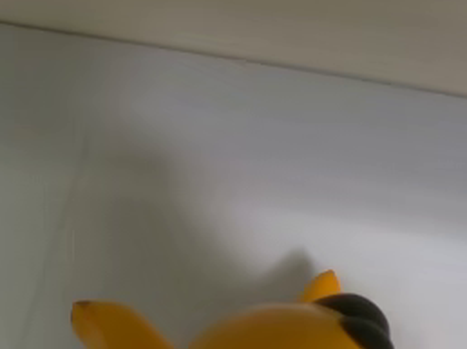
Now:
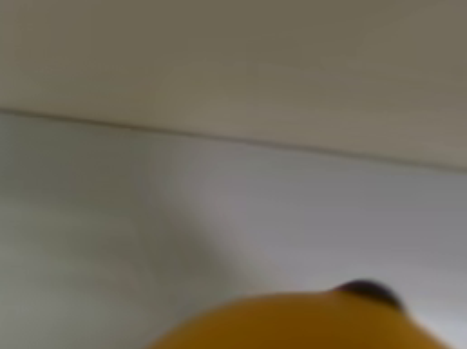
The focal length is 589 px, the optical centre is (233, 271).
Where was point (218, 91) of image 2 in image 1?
[166, 4]
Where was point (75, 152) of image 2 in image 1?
[30, 61]
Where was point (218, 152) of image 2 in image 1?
[169, 64]
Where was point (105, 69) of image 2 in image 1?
out of view
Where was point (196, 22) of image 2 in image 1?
out of view
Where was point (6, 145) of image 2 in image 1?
out of view
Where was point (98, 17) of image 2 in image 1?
out of view
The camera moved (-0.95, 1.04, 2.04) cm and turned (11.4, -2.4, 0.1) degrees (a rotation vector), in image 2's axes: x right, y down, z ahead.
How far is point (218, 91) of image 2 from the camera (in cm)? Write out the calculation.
Match in image 1: (166, 4)
Lens distortion: small
Without the rotation = (166, 4) rotated by (-11.4, 2.4, -0.1) degrees = (194, 136)
Shift in y = 136 - 91 = 45 px
Pixels from centre = 136 - 271 = -135 px
Depth = (focal length × move down - pixels from centre × move ahead) / shift = (589 × 1.04 - (-135) × 2.04) / 45 = (612.56 - (-275.4)) / 45 = 887.96 / 45 = 19.7 cm
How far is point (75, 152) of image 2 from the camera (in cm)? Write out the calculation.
Match in image 1: (30, 61)
Lens distortion: small
Without the rotation = (30, 61) rotated by (-11.4, 2.4, -0.1) degrees = (66, 188)
Shift in y = 188 - 152 = 36 px
Pixels from centre = 188 - 271 = -83 px
Depth = (focal length × move down - pixels from centre × move ahead) / shift = (589 × 1.04 - (-83) × 2.04) / 36 = (612.56 - (-169.32)) / 36 = 781.88 / 36 = 21.7 cm
